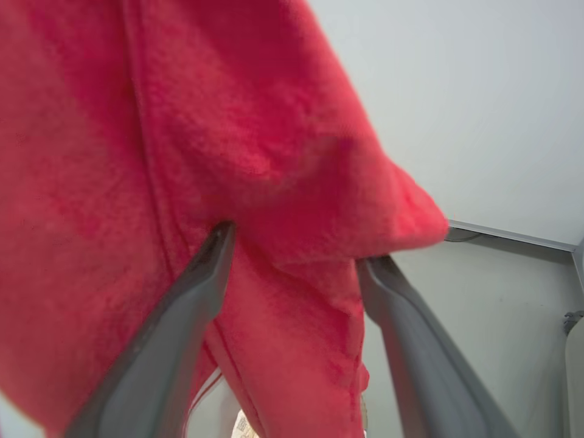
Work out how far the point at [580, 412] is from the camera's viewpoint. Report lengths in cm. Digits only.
33.2

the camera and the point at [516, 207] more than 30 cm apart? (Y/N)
Y

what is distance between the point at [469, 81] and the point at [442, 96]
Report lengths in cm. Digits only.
4.7

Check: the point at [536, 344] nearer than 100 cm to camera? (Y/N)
Y

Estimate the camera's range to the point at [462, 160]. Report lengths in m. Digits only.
0.583

